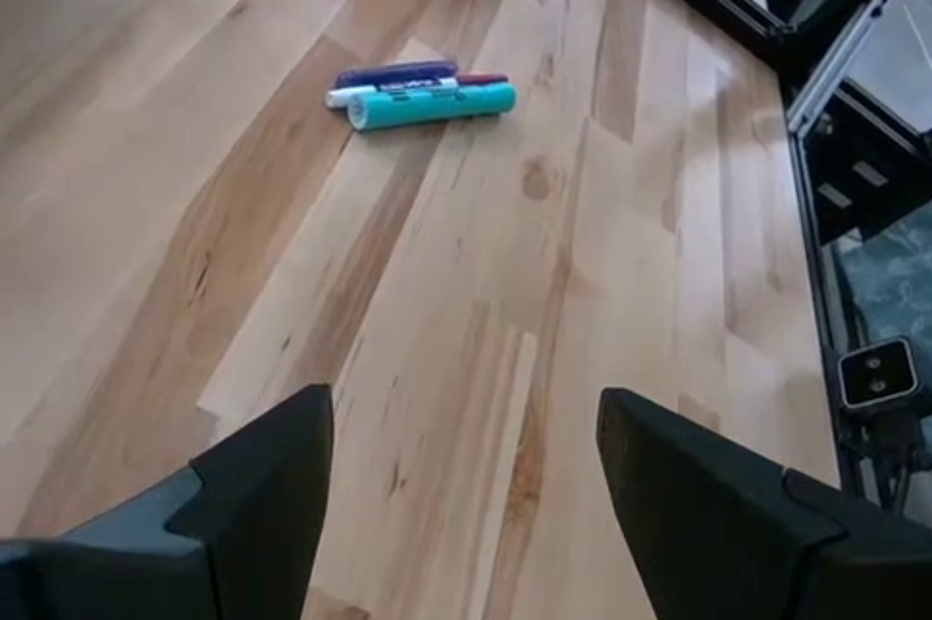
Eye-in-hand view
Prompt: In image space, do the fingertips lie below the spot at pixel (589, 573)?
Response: no

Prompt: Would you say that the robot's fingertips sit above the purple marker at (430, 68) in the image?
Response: no

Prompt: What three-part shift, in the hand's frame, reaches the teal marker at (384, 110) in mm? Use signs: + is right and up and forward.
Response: -30, 43, 250

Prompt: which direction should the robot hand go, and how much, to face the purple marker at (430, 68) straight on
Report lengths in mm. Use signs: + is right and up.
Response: -5, 65

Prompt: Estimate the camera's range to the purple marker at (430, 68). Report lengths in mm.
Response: 369

